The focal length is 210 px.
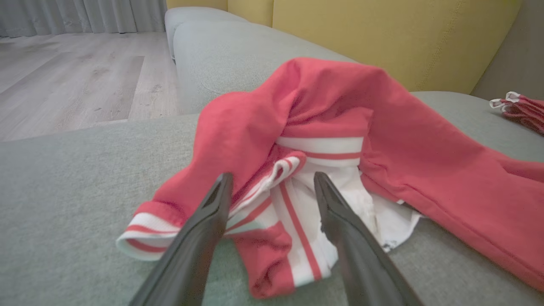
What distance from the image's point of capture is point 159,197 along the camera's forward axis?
0.11m

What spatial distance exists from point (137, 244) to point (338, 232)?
9.3 centimetres

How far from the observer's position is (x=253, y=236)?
0.10 m

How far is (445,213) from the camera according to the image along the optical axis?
0.12m

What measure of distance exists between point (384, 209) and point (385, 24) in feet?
2.39

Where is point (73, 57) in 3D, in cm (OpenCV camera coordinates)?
(-160.9, -85.7, 158.8)

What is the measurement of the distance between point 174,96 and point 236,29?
51.2 centimetres

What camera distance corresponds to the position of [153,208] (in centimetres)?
10.6

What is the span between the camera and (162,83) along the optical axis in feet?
4.25

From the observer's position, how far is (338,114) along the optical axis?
125mm

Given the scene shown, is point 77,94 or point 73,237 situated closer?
point 73,237

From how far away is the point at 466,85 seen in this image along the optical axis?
0.64 m

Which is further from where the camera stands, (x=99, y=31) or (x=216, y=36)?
(x=99, y=31)

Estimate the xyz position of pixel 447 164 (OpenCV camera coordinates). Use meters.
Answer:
(0.117, 0.001, 0.135)

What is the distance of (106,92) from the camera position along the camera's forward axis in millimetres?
1130

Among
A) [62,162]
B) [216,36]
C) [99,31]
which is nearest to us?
[62,162]

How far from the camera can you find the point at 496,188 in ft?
0.40

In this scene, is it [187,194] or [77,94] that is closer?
[187,194]

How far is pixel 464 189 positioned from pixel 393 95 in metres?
0.07

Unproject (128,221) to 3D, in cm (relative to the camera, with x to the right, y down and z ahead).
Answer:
(-8.7, 3.5, 12.3)

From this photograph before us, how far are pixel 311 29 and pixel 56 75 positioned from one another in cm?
162.4

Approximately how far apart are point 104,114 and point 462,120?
1258 mm

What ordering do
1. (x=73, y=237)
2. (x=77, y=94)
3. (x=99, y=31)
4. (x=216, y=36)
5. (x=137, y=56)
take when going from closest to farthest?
(x=73, y=237) < (x=216, y=36) < (x=77, y=94) < (x=137, y=56) < (x=99, y=31)
